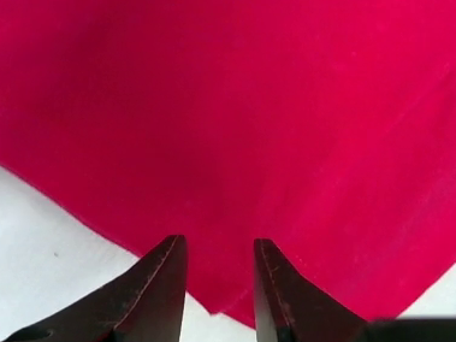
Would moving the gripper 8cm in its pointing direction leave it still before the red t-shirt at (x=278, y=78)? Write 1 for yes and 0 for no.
0
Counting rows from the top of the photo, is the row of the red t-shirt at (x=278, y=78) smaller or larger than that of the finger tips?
smaller
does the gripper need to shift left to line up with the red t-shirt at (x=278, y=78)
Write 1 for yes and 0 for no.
0
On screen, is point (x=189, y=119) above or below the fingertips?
above
